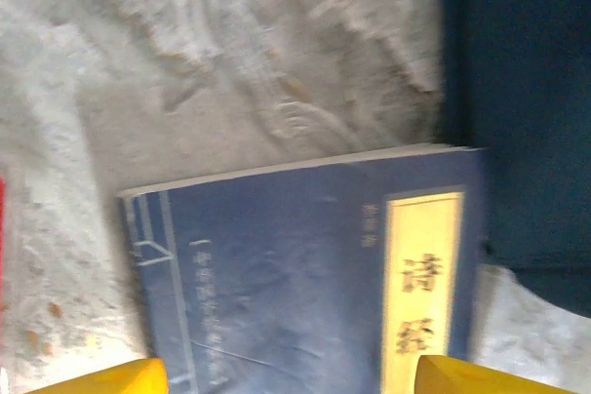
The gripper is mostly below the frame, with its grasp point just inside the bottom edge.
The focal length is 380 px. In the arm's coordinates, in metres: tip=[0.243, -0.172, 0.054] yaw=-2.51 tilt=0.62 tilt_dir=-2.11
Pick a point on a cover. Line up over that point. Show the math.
Cover: pixel (308, 302)
Spot straight below the gripper: (232, 329)
Gap right in the image ~ 0.027 m
Gap up in the image ~ 0.004 m
Image right, in the arm's axes = (cos(yaw), sin(yaw)) = (cos(-2.51), sin(-2.51)) = (-0.807, -0.590)
Image up, in the arm's axes = (-sin(yaw), cos(yaw)) = (0.590, -0.807)
Move = gap right * image right + gap up * image up = 0.027 * (-0.807, -0.590) + 0.004 * (0.590, -0.807) = (-0.019, -0.019) m
Target = tip + move = (0.243, -0.172) + (-0.019, -0.019) = (0.224, -0.191) m
Length of the move = sqrt((-0.019)**2 + (-0.019)**2) = 0.027 m
Already lined up (within 0.02 m)? 0.027 >= 0.02, so no
